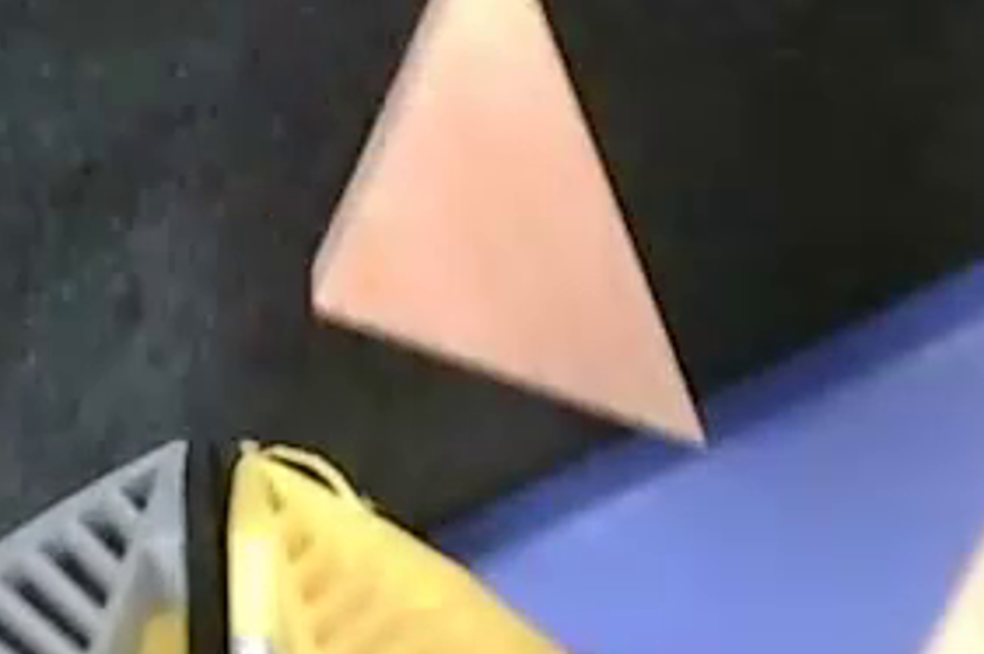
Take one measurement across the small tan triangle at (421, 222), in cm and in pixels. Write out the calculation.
Physical span ≈ 2.4 cm
Edges: (314, 263), (599, 155)
Span in pixels = √((599 − 314)² + (263 − 155)²) = 305 px
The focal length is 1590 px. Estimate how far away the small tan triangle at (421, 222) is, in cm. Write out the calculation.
Distance from the camera = focal length × physical span / span in pixels = 1590 × 2.4 / 305 = 12.5 cm
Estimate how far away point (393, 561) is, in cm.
11.4
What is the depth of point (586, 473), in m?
0.135
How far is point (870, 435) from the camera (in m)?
0.129
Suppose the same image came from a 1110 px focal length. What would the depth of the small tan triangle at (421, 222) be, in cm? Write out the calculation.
Distance from the camera = focal length × physical span / span in pixels = 1110 × 2.4 / 305 = 8.7 cm
